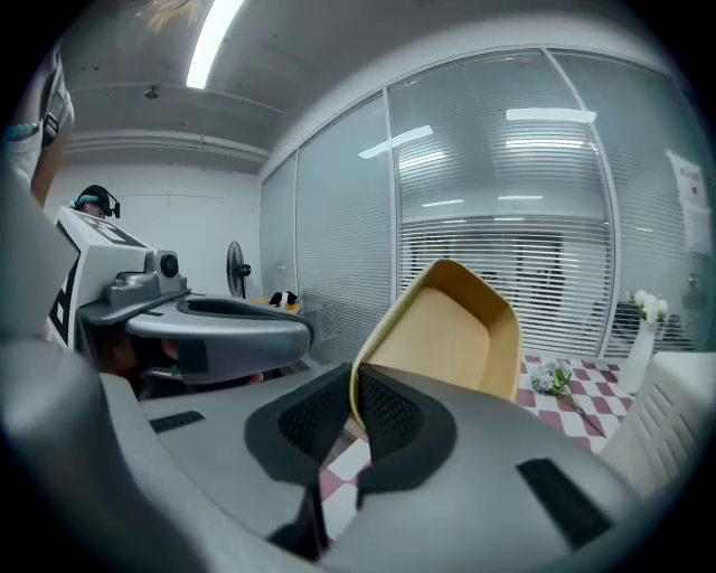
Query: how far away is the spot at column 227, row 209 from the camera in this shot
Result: 1.932 m
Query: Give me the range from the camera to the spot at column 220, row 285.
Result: 1.975 m
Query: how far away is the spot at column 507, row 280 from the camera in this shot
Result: 0.575 m
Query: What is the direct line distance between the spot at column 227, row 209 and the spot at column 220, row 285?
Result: 1.084 m
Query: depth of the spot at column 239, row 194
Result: 2.012 m
